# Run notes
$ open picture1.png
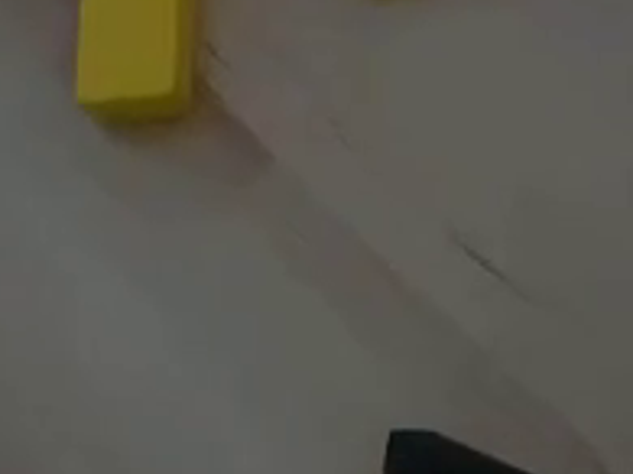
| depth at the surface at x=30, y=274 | 250 mm |
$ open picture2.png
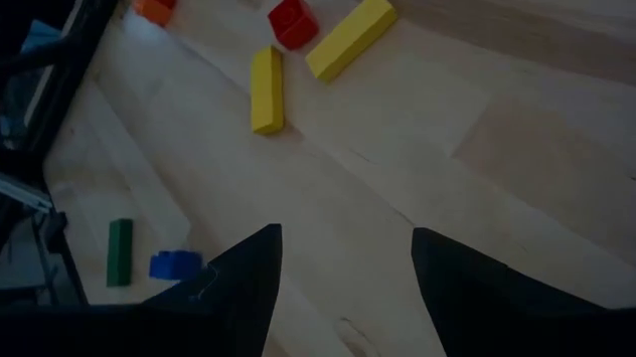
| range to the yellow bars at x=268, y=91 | 273 mm |
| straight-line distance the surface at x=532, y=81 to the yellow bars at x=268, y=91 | 188 mm |
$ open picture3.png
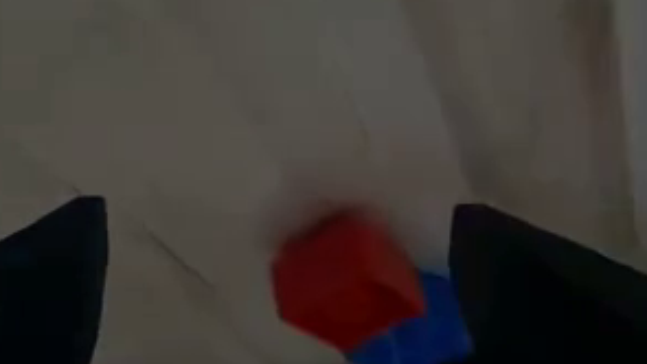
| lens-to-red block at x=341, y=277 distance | 209 mm |
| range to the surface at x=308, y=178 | 204 mm |
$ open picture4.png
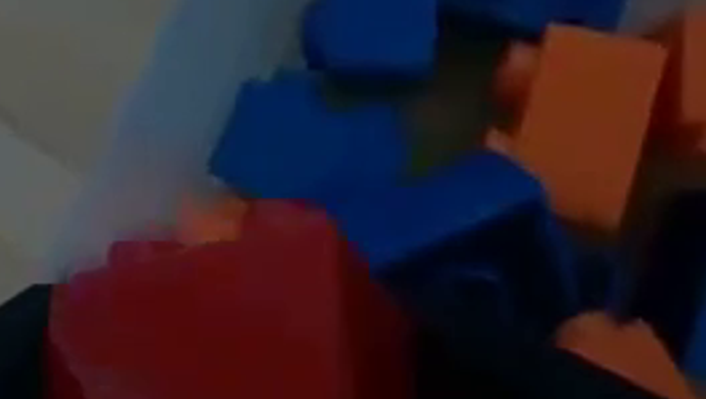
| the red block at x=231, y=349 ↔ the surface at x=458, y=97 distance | 111 mm |
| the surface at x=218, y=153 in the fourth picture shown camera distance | 158 mm |
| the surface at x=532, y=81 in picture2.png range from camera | 181 mm |
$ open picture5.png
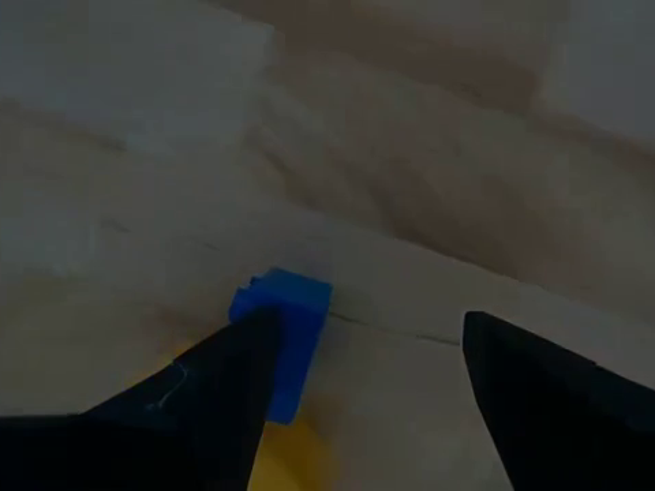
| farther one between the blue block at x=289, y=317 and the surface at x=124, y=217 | the surface at x=124, y=217 |
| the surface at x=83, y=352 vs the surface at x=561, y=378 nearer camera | the surface at x=561, y=378 |
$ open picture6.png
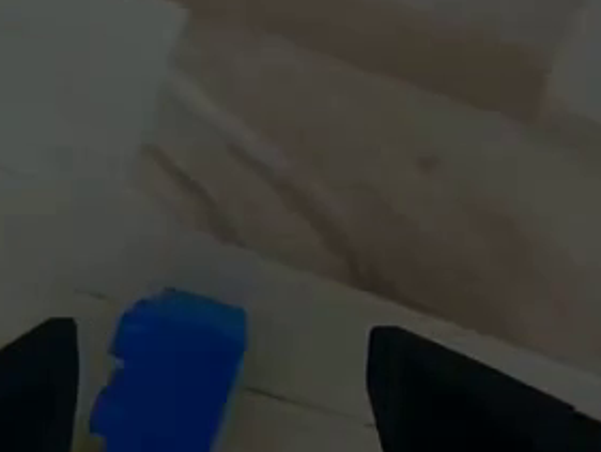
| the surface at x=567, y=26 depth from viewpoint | 159 mm |
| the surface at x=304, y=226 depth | 157 mm |
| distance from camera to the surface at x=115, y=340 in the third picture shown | 252 mm |
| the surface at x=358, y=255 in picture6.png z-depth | 158 mm |
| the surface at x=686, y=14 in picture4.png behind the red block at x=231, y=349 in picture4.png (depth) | 74 mm |
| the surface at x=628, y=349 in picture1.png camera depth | 223 mm |
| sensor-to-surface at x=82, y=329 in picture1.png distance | 244 mm |
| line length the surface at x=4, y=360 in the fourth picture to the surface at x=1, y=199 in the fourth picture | 123 mm |
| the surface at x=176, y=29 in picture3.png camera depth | 156 mm |
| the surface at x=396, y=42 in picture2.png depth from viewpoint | 233 mm |
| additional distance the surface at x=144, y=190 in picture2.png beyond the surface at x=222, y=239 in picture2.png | 87 mm |
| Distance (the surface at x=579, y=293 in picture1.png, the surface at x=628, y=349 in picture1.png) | 14 mm |
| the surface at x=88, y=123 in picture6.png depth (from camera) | 151 mm |
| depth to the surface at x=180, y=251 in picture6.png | 154 mm |
